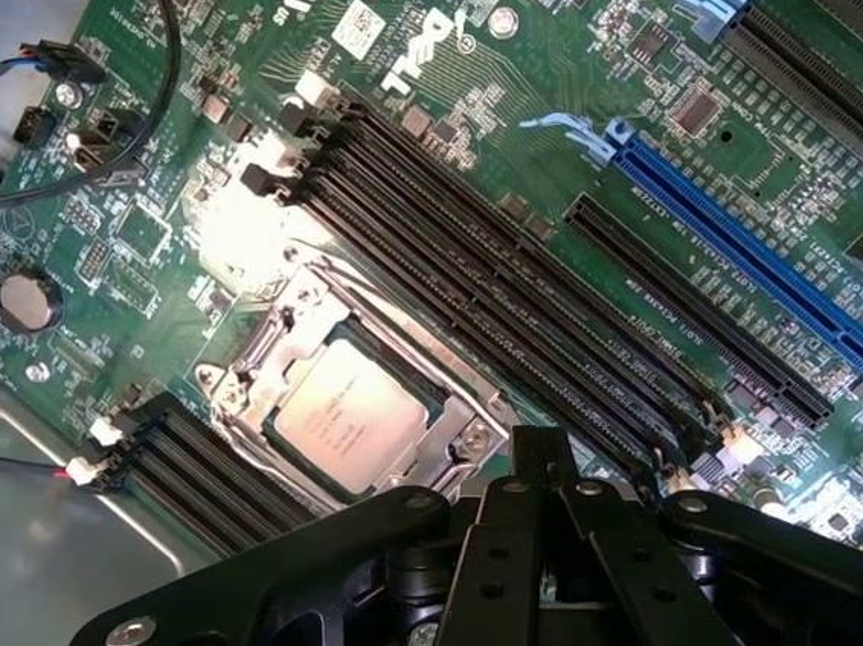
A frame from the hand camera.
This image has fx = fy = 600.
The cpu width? The breadth of the cpu is about 3.8 cm.
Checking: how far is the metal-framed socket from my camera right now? The estimated depth of the metal-framed socket from the camera is 19.4 cm.
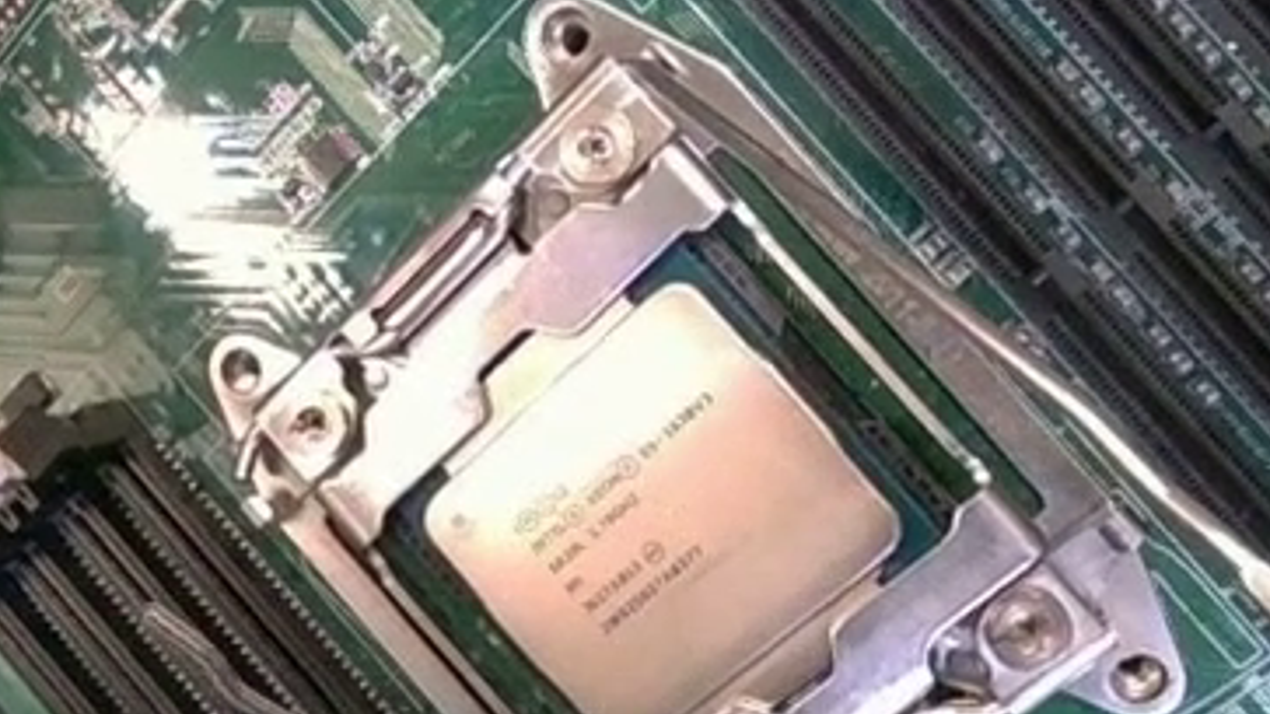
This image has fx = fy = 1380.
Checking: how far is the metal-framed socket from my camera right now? The estimated depth of the metal-framed socket from the camera is 14.7 cm.
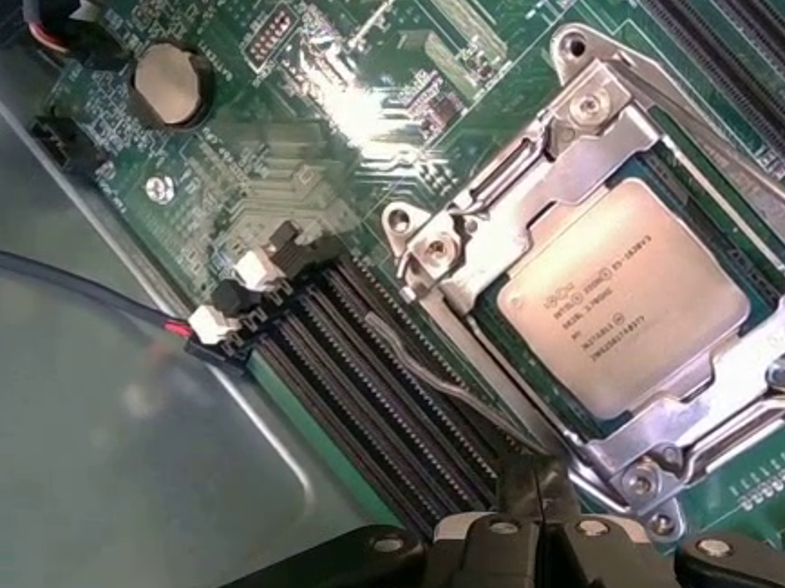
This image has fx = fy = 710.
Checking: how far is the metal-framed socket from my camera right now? The estimated depth of the metal-framed socket from the camera is 16.3 cm.
